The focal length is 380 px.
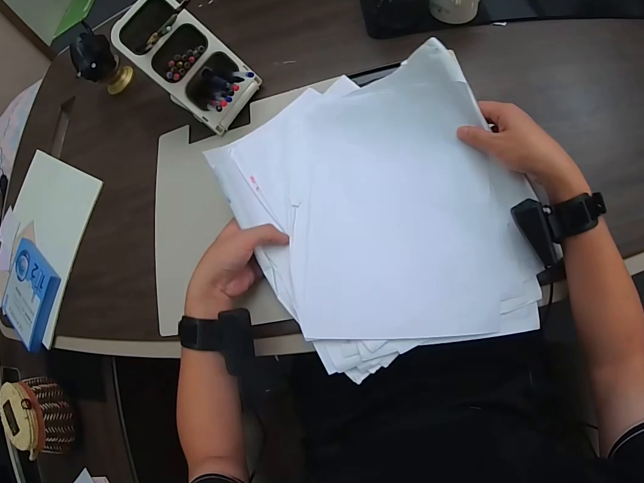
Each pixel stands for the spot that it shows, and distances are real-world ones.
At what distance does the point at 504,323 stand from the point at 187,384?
35.5cm

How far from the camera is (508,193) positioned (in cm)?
38.7

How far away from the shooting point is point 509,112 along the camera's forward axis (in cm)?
33.9

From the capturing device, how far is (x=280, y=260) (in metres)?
0.421

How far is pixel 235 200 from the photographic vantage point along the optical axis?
1.338 feet

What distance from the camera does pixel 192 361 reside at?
15.05 inches

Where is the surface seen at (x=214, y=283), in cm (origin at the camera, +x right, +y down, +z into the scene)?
(-11.4, 4.5, 38.6)

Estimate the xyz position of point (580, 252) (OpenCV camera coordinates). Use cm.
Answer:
(24.9, 1.6, 30.3)

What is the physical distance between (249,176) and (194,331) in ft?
0.634

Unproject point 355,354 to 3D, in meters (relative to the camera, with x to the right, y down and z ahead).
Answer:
(0.033, 0.120, 0.383)

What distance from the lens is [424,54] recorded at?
1.202ft

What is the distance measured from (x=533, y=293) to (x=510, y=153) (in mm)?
159

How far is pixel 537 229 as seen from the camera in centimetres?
33.4

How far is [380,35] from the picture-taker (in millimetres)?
520

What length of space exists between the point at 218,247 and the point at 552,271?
363 millimetres

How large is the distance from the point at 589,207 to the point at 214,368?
41.8 cm

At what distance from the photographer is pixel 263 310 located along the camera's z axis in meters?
0.453

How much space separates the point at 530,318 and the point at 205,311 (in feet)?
1.158
